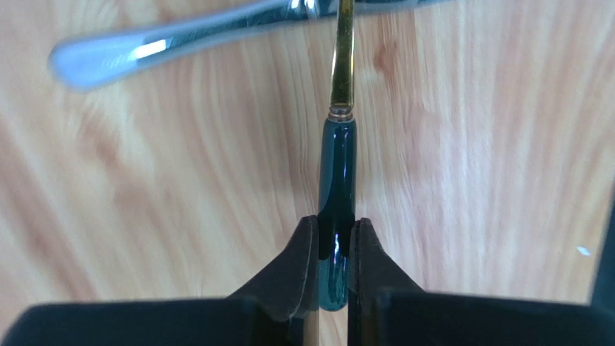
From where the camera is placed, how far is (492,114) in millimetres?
139

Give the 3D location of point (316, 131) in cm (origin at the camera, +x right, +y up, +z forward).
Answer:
(0.4, 1.6, 15.3)

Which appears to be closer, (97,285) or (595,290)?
(595,290)

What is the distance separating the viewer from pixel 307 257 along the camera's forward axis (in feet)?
0.345

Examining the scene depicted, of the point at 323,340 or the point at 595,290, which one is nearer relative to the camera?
the point at 595,290

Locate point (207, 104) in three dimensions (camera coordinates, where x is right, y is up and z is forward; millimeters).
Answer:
(-38, 26, 155)

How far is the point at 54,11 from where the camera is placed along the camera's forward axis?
0.485 ft

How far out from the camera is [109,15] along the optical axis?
0.145 meters

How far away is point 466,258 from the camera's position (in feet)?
0.551

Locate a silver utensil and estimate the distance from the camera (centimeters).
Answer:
[223, 26], 13.9 centimeters

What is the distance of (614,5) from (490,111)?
0.157 ft

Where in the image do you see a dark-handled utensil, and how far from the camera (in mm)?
[337, 177], 135 mm

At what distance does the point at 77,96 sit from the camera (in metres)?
0.162

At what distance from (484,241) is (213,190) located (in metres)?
0.119

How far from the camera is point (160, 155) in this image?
0.168 meters

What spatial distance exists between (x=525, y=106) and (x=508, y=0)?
1.46 inches

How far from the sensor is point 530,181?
5.82 inches

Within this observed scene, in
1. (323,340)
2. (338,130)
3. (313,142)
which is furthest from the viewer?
(323,340)

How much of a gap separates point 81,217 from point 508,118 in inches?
7.50
